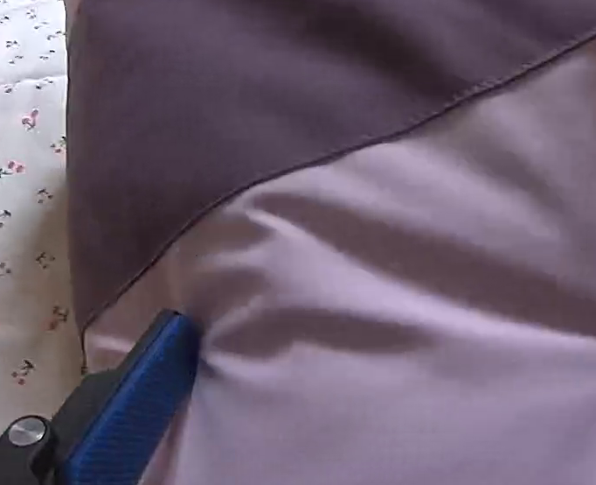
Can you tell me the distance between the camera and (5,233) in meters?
0.271

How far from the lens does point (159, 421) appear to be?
0.337 ft

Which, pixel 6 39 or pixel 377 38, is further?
pixel 6 39

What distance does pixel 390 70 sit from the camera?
0.132m

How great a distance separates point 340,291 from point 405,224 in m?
0.021

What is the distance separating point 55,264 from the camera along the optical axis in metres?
0.259

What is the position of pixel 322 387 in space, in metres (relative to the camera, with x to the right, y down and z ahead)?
(0.004, 0.030, 0.112)

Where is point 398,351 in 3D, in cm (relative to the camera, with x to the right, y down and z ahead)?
(2.1, 2.3, 11.3)

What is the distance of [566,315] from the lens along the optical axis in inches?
4.41

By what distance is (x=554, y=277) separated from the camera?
114mm

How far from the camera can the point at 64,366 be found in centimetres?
22.6

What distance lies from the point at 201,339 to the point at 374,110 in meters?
0.069

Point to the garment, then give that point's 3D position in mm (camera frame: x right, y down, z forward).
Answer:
[383, 123], at (20, -29, 129)

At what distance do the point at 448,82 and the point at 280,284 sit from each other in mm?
65

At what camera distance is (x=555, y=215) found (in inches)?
4.61

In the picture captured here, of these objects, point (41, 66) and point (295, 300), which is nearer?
point (295, 300)

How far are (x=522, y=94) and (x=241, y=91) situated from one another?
7.2 cm
